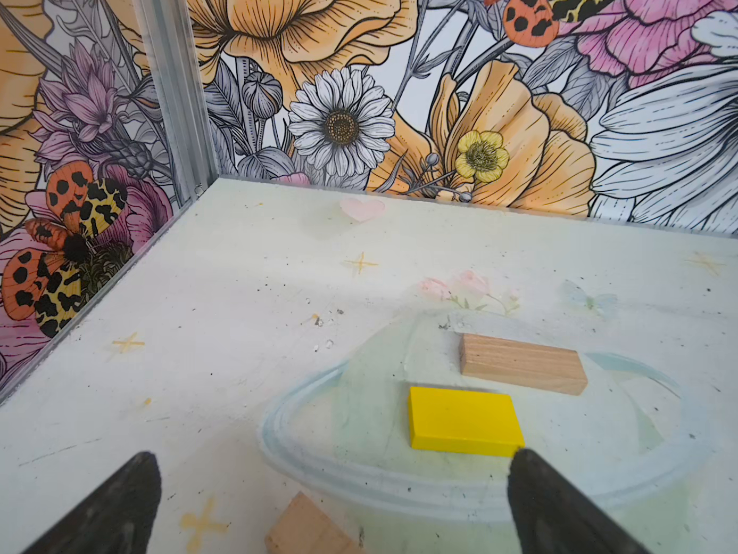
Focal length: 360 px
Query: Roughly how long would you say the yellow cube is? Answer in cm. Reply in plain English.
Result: Best guess, 6.2 cm.
